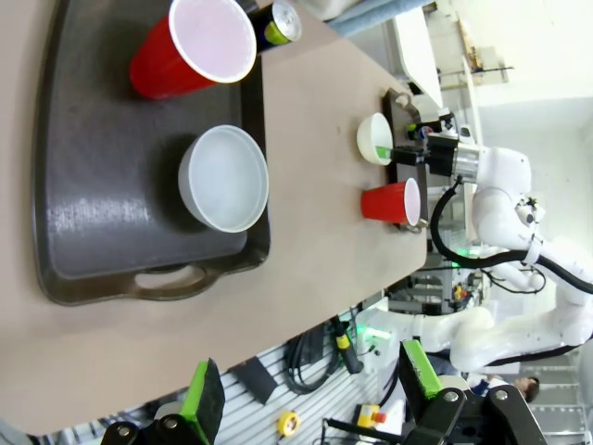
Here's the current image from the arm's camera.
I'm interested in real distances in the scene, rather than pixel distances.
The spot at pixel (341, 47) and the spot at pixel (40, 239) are 68 centimeters apart.
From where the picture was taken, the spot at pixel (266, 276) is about 49 centimeters away.
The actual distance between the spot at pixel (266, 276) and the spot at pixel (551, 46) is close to 402 centimeters.
